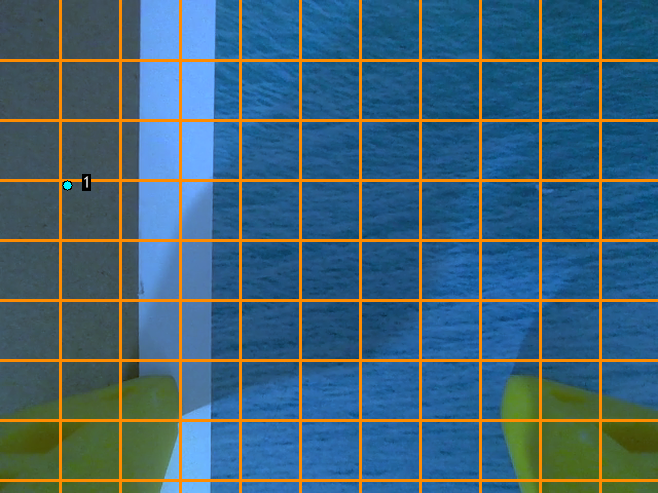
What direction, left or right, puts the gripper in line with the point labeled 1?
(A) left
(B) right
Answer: A
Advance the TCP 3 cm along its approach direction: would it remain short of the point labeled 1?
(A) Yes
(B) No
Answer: B
